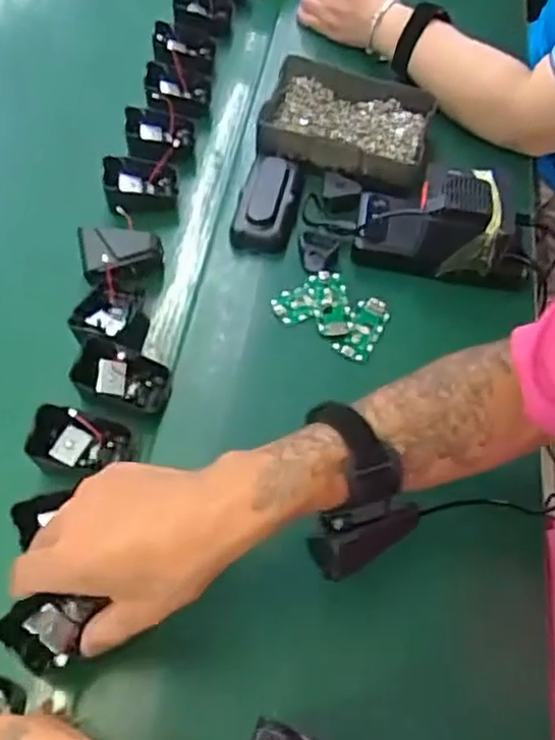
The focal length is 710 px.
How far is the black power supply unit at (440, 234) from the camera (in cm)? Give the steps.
Edge pixels: (359, 210), (530, 233)
Physical size ≈ 15.2 cm
Apparent size = √((530 − 359)² + (233 − 210)²) = 173 px
Distance = focal length × physical size ÷ apparent size = 710 × 15.2 ÷ 173 = 62.4 cm
